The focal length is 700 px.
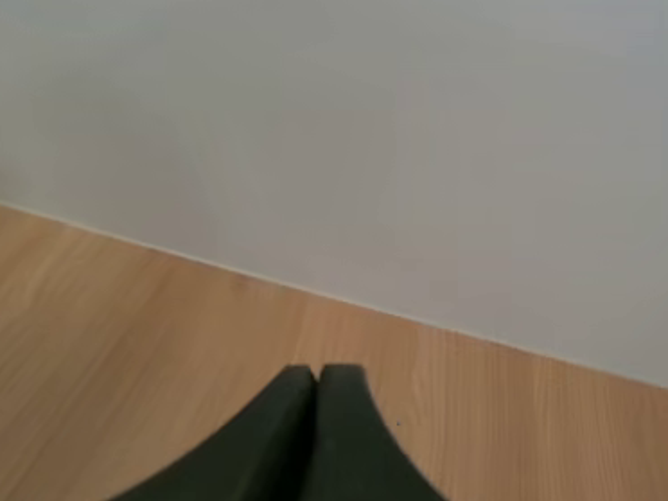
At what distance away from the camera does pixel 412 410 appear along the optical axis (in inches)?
17.30

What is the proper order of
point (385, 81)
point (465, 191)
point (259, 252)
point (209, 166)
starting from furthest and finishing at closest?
point (259, 252)
point (209, 166)
point (465, 191)
point (385, 81)

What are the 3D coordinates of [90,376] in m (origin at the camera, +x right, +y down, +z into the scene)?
(-0.138, 0.071, 0.418)

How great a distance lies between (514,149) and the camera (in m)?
0.42

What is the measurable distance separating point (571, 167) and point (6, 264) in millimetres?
372

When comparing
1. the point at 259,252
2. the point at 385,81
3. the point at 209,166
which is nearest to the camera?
the point at 385,81

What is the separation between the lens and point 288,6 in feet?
1.31

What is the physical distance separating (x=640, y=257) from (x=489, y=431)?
0.493 ft

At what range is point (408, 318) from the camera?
0.51m

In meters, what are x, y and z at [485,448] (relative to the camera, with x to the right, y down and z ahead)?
(0.093, 0.120, 0.425)

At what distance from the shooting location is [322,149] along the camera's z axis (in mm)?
448

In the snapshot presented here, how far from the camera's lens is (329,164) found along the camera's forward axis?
453 millimetres

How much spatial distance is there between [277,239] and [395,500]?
42.7 centimetres

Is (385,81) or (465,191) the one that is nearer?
(385,81)

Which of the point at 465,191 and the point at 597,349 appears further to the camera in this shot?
the point at 597,349

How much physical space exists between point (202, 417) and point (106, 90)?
216 millimetres

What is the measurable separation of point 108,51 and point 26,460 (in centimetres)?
24.1

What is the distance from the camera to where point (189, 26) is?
0.42 metres

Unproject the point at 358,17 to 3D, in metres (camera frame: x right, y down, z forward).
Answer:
(0.014, -0.135, 0.395)

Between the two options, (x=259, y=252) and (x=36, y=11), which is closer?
(x=36, y=11)

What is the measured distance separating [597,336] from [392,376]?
15.2 cm

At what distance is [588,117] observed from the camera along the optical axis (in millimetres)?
398

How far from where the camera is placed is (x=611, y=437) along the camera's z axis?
45.0 centimetres
